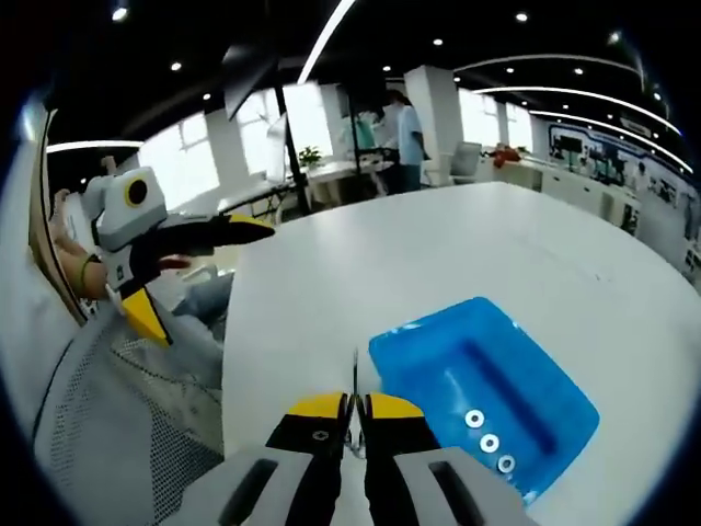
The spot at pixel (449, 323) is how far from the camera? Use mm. 195 mm
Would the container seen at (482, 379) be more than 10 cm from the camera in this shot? yes
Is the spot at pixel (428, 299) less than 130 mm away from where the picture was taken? no
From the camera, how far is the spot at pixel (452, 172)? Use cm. 182.9 cm
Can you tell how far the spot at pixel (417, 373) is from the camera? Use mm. 195 mm
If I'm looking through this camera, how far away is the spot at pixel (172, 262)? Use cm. 21.6 cm
